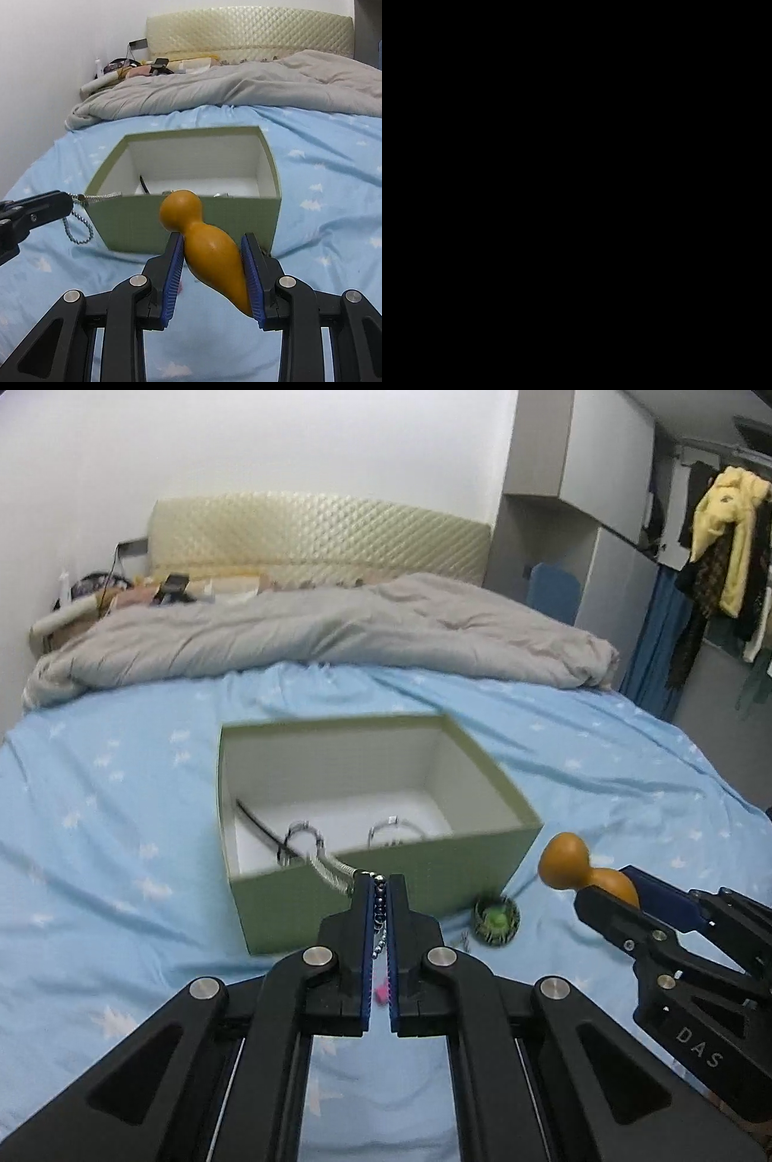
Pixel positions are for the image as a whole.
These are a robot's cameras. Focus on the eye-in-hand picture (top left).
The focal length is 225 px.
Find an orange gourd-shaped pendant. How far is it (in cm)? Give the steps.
Pixel: (208, 240)
Opposite edges: (191, 271), (232, 238)
Apparent span = sqrt((232 - 191)**2 + (271 - 238)**2) = 53 px
True span ~ 2.7 cm
Distance = focal length * true span / apparent span = 225 * 2.7 / 53 = 11.5 cm
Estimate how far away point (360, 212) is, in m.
0.320
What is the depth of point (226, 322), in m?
0.214
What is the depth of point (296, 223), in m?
0.325
